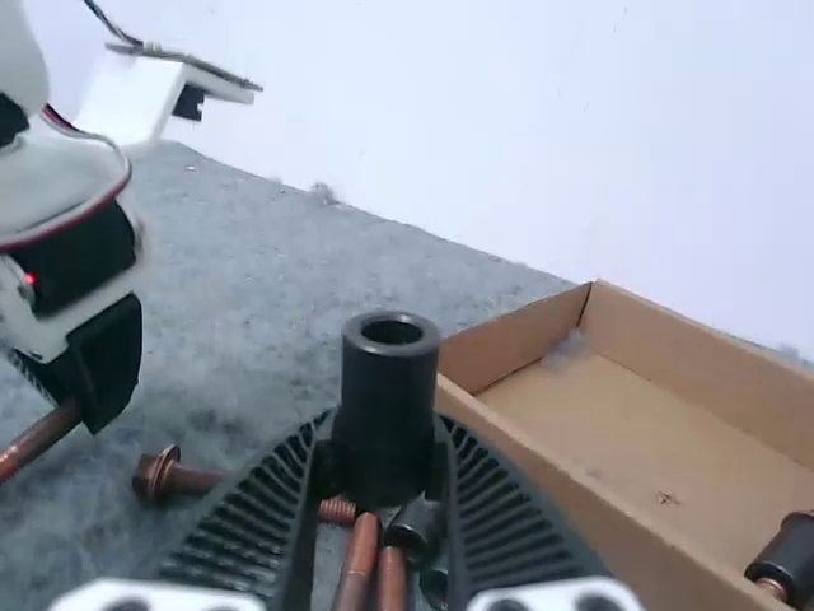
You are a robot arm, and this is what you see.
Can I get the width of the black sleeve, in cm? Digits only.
1.8
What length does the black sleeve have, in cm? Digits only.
3.9
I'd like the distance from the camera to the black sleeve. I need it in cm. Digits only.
10.5
